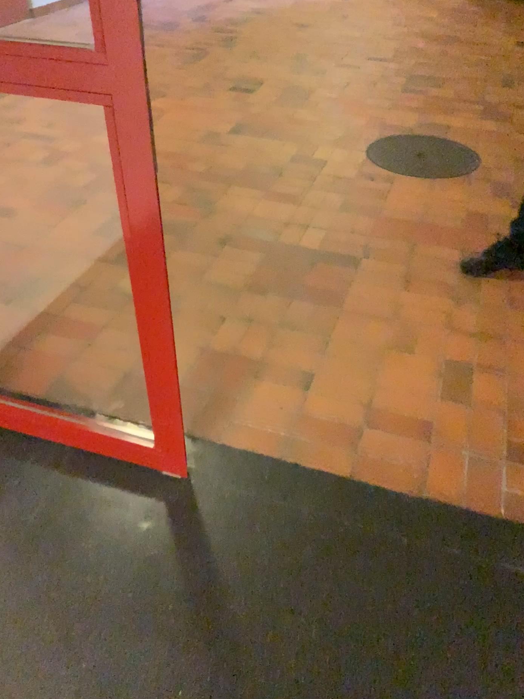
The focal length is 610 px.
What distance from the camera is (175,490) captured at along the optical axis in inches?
66.7

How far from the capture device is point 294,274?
8.42 ft

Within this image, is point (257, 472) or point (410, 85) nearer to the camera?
point (257, 472)

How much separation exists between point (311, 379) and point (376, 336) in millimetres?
347

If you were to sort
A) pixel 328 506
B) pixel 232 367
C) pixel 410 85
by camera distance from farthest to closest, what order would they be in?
pixel 410 85 → pixel 232 367 → pixel 328 506

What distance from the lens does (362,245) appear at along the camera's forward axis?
2770 mm

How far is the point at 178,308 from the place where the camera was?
92.7 inches

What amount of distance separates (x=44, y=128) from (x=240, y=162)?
158 centimetres

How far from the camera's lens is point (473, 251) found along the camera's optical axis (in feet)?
9.07

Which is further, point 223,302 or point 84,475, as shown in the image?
point 223,302

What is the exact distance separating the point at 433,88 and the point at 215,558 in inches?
170

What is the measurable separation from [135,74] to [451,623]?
132 cm

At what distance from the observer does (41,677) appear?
1.31 metres

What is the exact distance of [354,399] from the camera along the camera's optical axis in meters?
1.97

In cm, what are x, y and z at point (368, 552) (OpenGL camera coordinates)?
(27, -51, -154)

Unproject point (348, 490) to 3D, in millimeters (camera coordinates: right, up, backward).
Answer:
(240, -389, -1691)

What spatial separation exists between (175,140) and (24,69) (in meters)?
2.83

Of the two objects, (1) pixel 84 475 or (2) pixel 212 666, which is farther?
(1) pixel 84 475

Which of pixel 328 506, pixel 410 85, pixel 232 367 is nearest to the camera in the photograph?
pixel 328 506

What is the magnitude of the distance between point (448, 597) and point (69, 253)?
1.84 m

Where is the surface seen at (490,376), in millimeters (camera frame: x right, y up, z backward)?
(781, -91, -2075)

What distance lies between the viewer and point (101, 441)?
1717 millimetres

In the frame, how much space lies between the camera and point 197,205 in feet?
10.1
